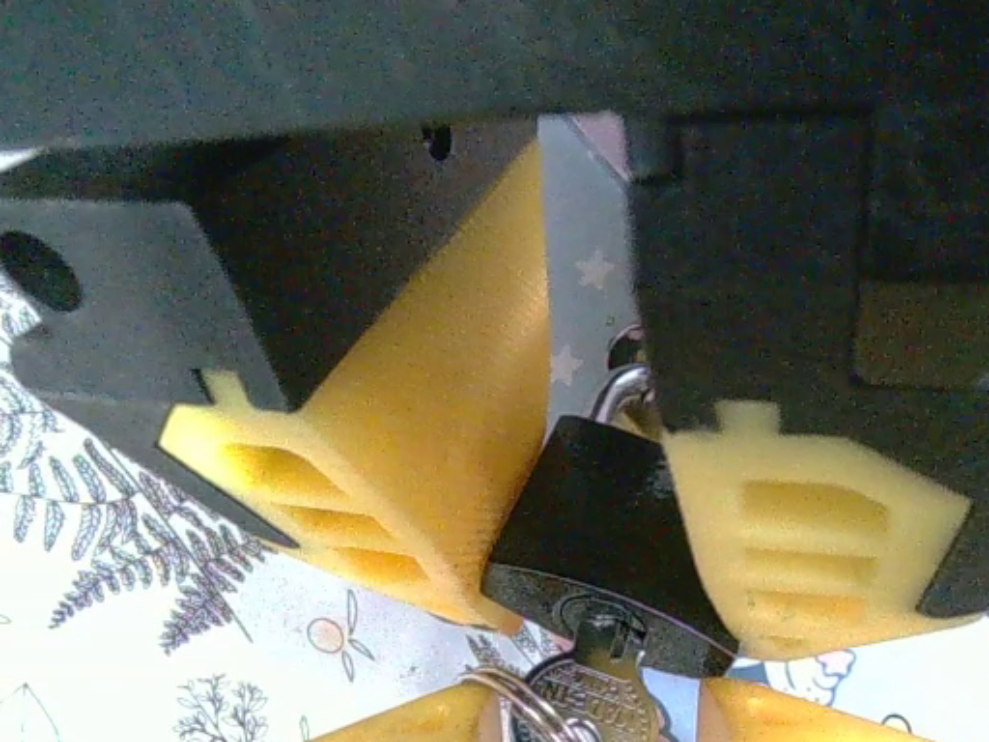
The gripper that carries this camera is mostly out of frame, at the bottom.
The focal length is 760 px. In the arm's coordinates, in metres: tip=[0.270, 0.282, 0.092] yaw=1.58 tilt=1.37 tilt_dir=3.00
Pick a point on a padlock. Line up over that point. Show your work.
Padlock: pixel (592, 536)
Where the gripper would land: (600, 717)
Offset right in the picture ≈ -0.012 m
Offset up in the picture ≈ 0.013 m
Picture right, in the arm's axes = (cos(yaw), sin(yaw)) = (cos(1.58), sin(1.58)) = (-0.009, 1.000)
Picture up, in the arm's axes = (-sin(yaw), cos(yaw)) = (-1.000, -0.009)
Move = offset right × picture right + offset up × picture up = -0.012 × (-0.009, 1.000) + 0.013 × (-1.000, -0.009) = (-0.013, -0.012) m
New position = tip + move = (0.270, 0.282) + (-0.013, -0.012) = (0.257, 0.270) m
Length of the move = √((-0.013)² + (-0.012)²) = 0.018 m
Lined up already (within 0.02 m)? 0.018 < 0.02, so yes
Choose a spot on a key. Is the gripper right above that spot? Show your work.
Key: pixel (592, 683)
Where the gripper would land: (600, 717)
Offset right in the picture ≈ -0.007 m
Offset up in the picture ≈ -0.002 m
Picture right, in the arm's axes = (cos(yaw), sin(yaw)) = (cos(1.58), sin(1.58)) = (-0.009, 1.000)
Picture up, in the arm's axes = (-sin(yaw), cos(yaw)) = (-1.000, -0.009)
Move = offset right × picture right + offset up × picture up = -0.007 × (-0.009, 1.000) + (-0.002) × (-1.000, -0.009) = (0.002, -0.007) m
New position = tip + move = (0.270, 0.282) + (0.002, -0.007) = (0.272, 0.275) m
Length of the move = √(0.002² + (-0.007)²) = 0.007 m
Lined up (within 0.02 m)? 0.007 < 0.02, so yes
